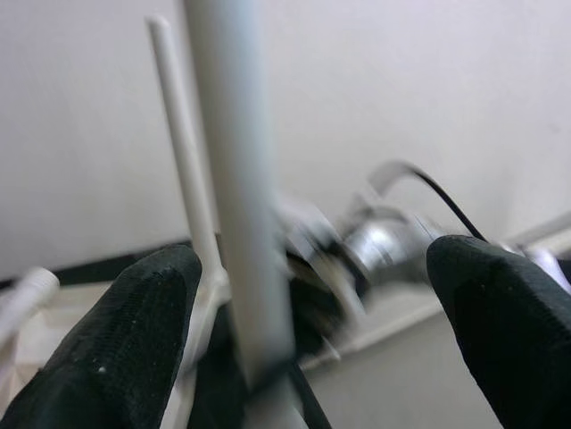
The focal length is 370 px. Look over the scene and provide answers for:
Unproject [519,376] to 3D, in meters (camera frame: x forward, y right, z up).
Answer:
(0.065, 0.041, -0.028)

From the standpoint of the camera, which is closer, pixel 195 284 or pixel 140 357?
pixel 140 357

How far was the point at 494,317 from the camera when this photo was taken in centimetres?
7.2

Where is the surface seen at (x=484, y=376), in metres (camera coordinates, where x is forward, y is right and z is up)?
(0.075, 0.041, -0.033)

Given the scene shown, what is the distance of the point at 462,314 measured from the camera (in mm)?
83

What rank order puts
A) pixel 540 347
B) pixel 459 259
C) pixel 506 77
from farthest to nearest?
pixel 506 77 → pixel 459 259 → pixel 540 347

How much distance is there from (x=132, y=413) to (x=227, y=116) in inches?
2.71

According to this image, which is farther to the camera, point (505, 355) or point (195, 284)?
point (195, 284)

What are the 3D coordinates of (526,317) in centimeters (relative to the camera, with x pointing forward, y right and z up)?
(6.4, 4.2, -1.8)

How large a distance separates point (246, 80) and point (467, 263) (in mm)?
69

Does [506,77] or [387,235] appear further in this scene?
[506,77]

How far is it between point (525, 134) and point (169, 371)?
0.986m

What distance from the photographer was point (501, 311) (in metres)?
0.070

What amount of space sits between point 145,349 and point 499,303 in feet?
0.225

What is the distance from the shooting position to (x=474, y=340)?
78 mm

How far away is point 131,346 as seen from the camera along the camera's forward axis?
6.3cm

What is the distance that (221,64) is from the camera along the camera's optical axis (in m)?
0.091

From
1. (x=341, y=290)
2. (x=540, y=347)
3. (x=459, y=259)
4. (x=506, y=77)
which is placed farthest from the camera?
(x=506, y=77)

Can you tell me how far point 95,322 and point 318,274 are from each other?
0.184 meters

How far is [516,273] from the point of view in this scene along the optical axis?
71 mm

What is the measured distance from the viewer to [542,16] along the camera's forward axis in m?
0.802

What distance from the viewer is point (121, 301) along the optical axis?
69mm

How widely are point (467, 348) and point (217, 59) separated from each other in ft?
0.299
